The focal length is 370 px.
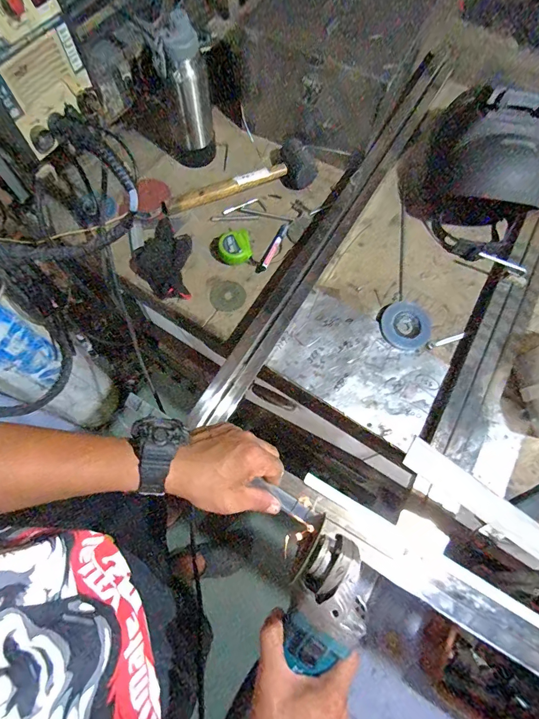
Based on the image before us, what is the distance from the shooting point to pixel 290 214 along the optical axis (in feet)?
2.59

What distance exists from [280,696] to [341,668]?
0.06 metres

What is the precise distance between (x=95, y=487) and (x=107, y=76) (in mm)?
773

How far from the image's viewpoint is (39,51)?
499 mm

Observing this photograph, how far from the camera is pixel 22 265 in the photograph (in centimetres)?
70.4

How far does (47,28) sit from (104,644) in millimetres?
720

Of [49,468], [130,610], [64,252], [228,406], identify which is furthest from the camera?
[64,252]

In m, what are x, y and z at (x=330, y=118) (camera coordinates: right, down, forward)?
(0.128, -0.507, 0.771)

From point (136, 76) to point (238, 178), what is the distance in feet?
0.86

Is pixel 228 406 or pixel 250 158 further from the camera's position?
pixel 250 158

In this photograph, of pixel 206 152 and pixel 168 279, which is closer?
pixel 168 279

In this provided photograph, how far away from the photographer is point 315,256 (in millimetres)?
721

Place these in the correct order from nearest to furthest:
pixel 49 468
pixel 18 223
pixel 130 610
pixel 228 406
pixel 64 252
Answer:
pixel 49 468
pixel 130 610
pixel 228 406
pixel 64 252
pixel 18 223

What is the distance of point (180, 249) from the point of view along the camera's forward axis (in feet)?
2.47

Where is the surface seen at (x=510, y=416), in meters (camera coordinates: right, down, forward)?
(0.431, 0.101, 0.653)

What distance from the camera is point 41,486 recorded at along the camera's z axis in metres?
0.32

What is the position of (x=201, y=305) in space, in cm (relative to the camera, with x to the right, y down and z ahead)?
(-13.2, -10.5, 70.9)

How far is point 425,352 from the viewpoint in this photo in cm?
69.4

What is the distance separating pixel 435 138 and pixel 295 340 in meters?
0.56

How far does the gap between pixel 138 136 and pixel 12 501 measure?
0.80 meters

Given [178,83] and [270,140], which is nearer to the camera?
[178,83]

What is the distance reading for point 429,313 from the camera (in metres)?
0.72

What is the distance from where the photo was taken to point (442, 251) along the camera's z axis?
2.549ft
